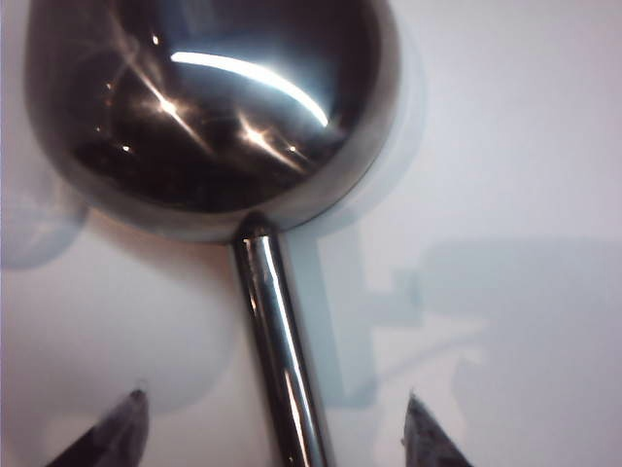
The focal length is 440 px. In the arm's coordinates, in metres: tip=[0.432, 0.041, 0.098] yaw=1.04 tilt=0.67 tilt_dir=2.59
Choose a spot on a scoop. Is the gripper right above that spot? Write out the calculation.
Scoop: at (217, 121)
Spot straight below the gripper: (286, 370)
Offset right in the picture ~ -0.019 m
Offset up in the picture ~ 0.068 m
Picture right, in the arm's axes = (cos(yaw), sin(yaw)) = (cos(1.04), sin(1.04)) = (0.506, 0.862)
Picture up, in the arm's axes = (-sin(yaw), cos(yaw)) = (-0.862, 0.506)
Move = offset right * picture right + offset up * picture up = -0.019 * (0.506, 0.862) + 0.068 * (-0.862, 0.506) = (-0.068, 0.018) m
Target = tip + move = (0.432, 0.041) + (-0.068, 0.018) = (0.364, 0.059) m
Length of the move = sqrt((-0.068)**2 + 0.018**2) = 0.070 m
Lined up (within 0.02 m)? 0.070 >= 0.02, so no
